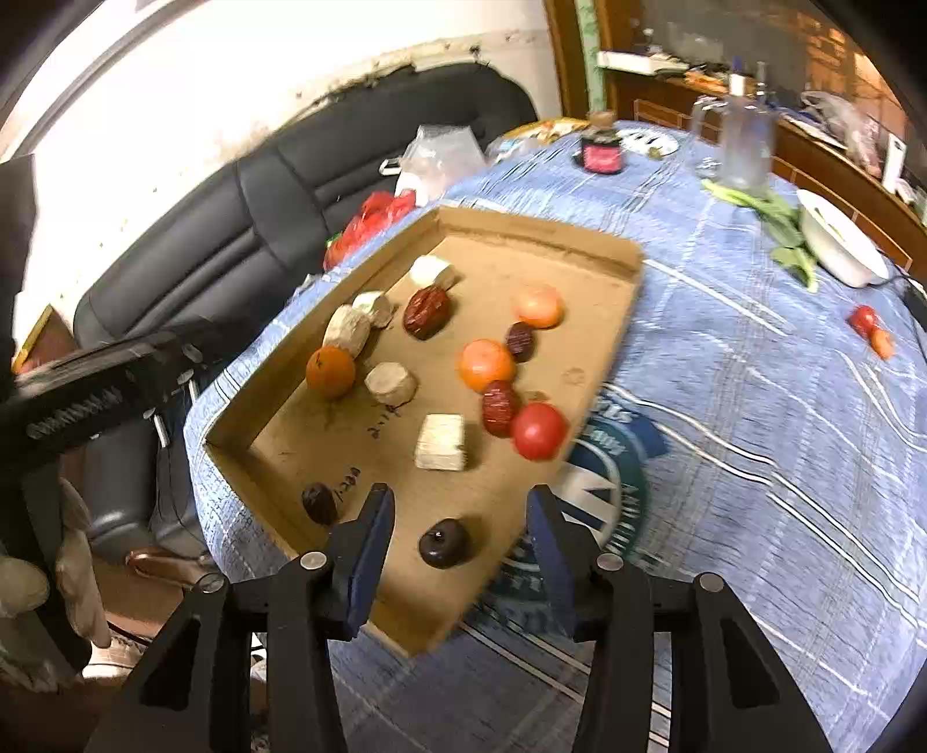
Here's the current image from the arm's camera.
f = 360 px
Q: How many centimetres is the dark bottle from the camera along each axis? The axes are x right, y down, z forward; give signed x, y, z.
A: (18.3, -31.6, 33.9)
